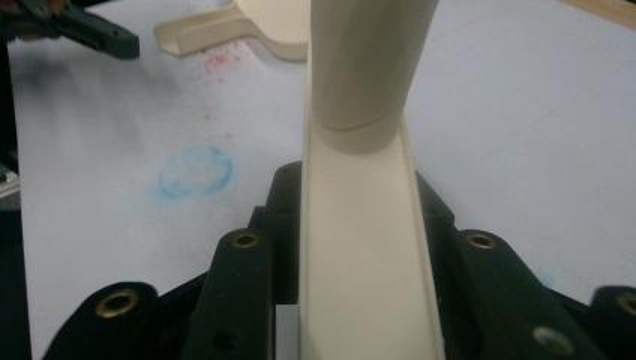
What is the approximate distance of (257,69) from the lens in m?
0.282

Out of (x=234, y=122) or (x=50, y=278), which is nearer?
(x=50, y=278)

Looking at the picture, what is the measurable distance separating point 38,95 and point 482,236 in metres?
0.353

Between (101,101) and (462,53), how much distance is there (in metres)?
0.309

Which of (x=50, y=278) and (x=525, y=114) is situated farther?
(x=525, y=114)

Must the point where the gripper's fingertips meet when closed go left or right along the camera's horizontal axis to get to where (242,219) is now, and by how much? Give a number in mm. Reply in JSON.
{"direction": "left", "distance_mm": 53}

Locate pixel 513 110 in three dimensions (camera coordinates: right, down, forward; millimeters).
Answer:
(145, -51, 239)

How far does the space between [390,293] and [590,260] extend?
0.162 m

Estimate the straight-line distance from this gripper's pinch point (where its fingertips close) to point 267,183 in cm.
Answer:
10.4

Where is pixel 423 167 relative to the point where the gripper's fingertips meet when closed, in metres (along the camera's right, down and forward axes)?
(0.060, -0.015, 0.098)

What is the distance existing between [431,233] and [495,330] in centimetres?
3.0

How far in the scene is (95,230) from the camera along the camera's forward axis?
0.194 meters

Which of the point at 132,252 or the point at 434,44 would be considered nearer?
the point at 132,252

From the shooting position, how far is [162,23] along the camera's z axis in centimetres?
29.1

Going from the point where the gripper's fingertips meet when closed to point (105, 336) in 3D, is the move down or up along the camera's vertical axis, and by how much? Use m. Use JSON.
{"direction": "down", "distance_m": 0.019}

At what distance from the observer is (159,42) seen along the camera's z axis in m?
0.299

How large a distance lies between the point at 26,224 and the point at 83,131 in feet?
0.260

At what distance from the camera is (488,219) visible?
18.6 centimetres

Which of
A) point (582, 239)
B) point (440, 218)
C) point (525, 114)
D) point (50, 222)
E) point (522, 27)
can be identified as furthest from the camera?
point (522, 27)

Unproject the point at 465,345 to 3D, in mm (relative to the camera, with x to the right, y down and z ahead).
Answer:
(29, 32, 63)

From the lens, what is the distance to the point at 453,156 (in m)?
0.215

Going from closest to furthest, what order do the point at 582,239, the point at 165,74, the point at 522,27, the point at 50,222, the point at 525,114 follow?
the point at 582,239, the point at 50,222, the point at 525,114, the point at 165,74, the point at 522,27

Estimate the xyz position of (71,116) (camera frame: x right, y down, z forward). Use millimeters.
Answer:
(-196, -51, 258)

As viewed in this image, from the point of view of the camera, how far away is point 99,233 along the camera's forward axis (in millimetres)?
192

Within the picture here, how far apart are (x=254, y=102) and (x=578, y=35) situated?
0.970 ft

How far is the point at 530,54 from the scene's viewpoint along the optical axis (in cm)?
27.9

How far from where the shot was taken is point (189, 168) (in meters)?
0.219
